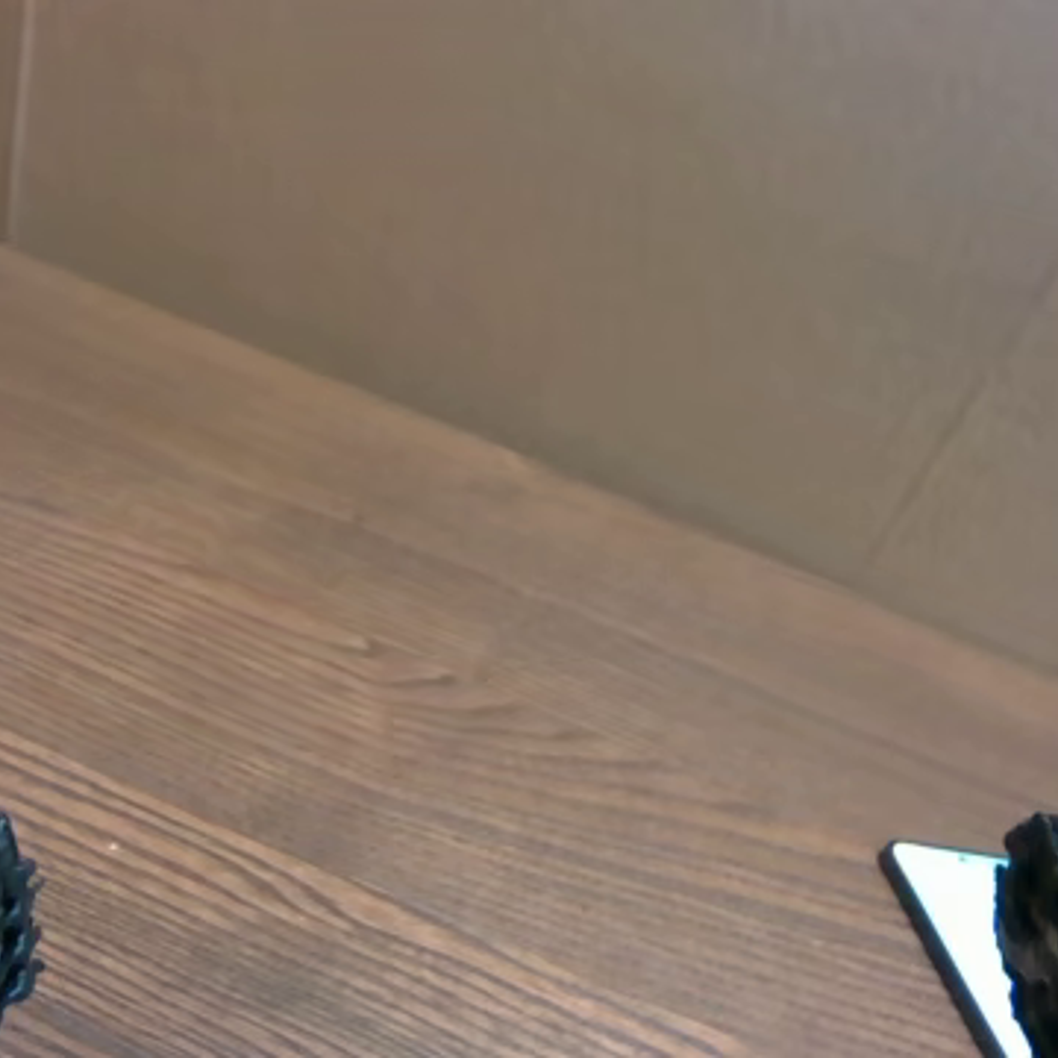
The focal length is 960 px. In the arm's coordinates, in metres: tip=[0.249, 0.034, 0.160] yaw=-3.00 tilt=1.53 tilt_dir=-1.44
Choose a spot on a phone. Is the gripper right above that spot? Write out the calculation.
Phone: pixel (941, 880)
Going straight down, the gripper lands: below the image
Error right in the image ~ 0.249 m
Error up in the image ~ 0.202 m
Image right, in the arm's axes = (cos(yaw), sin(yaw)) = (cos(-3.00), sin(-3.00)) = (-0.990, -0.141)
Image up, in the arm's axes = (-sin(yaw), cos(yaw)) = (0.141, -0.990)
Move = error right * image right + error up * image up = 0.249 * (-0.990, -0.141) + 0.202 * (0.141, -0.990) = (-0.218, -0.235) m
New position = tip + move = (0.249, 0.034) + (-0.218, -0.235) = (0.031, -0.201) m
Distance to move = sqrt((-0.218)**2 + (-0.235)**2) = 0.321 m
Lined up (within 0.02 m)? 0.321 >= 0.02, so no
